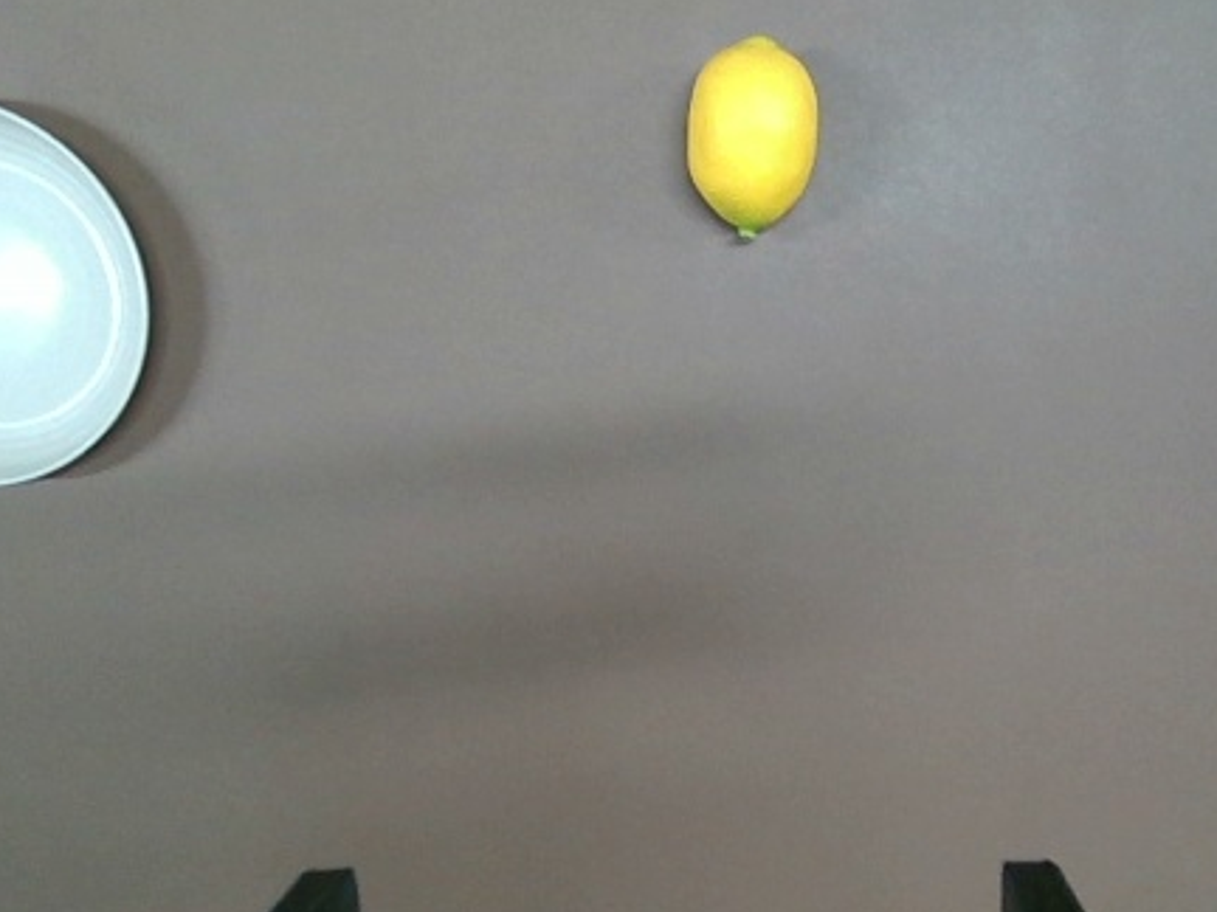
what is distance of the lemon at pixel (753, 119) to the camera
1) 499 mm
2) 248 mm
1
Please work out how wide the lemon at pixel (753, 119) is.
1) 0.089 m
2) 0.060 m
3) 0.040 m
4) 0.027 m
2
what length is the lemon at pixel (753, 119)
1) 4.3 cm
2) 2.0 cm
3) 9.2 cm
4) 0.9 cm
3
